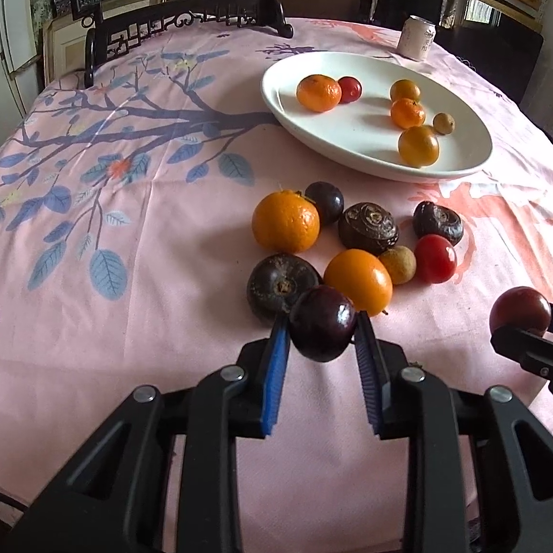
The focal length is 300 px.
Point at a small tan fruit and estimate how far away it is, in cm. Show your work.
Location: (398, 265)
Endpoints: (391, 248), (410, 280)
Apparent size = √((410 − 391)² + (280 − 248)²) = 37 px
Actual size ≈ 2.3 cm
Depth = focal length × actual size / apparent size = 300 × 2.3 / 37 = 18.6 cm
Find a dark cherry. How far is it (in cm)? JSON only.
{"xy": [323, 330], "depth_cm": 10.5}
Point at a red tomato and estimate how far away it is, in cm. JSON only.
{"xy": [434, 257], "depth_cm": 17.8}
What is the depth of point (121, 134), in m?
0.238
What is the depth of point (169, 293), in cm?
15.8
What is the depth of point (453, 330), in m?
0.174
